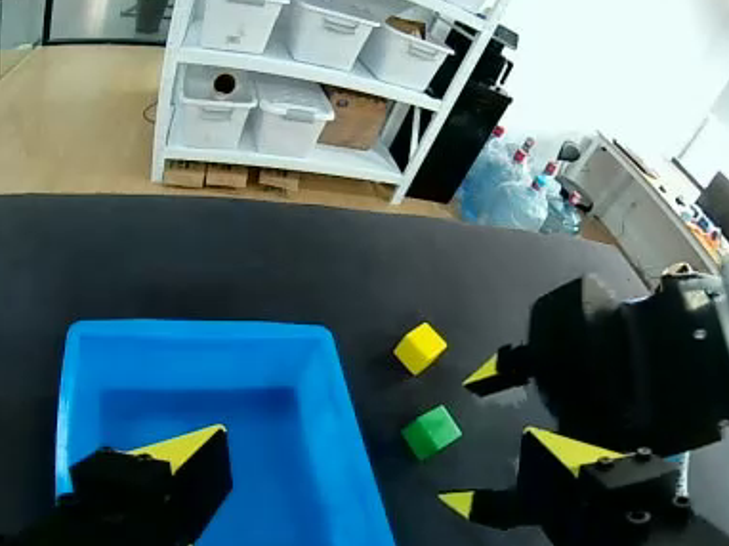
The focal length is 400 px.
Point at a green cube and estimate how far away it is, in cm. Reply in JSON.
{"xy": [434, 430], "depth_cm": 29.4}
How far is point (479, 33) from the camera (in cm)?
130.9
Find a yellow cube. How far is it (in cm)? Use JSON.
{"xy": [420, 346], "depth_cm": 34.8}
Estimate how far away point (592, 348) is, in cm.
14.1
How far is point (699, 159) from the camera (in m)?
2.741
